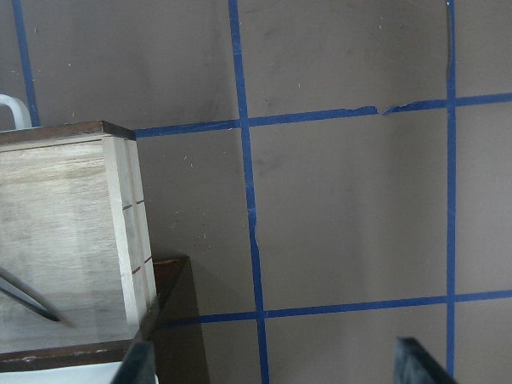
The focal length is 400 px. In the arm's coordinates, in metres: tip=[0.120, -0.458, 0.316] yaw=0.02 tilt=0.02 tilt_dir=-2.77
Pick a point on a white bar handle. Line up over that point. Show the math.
White bar handle: pixel (18, 108)
Going straight down, the gripper lands at: (259, 224)
Gap right in the picture ≈ -0.277 m
Gap up in the picture ≈ 0.145 m
Picture right, in the arm's axes = (cos(yaw), sin(yaw)) = (cos(0.02), sin(0.02)) = (1.000, 0.020)
Picture up, in the arm's axes = (-sin(yaw), cos(yaw)) = (-0.020, 1.000)
Move = gap right × picture right + gap up × picture up = -0.277 × (1.000, 0.020) + 0.145 × (-0.020, 1.000) = (-0.280, 0.139) m
Goal = tip + move = (0.120, -0.458) + (-0.280, 0.139) = (-0.160, -0.319) m
Distance to move = √((-0.280)² + 0.139²) = 0.313 m
Lined up before the move (within 0.02 m)? 0.313 ≥ 0.02, so no
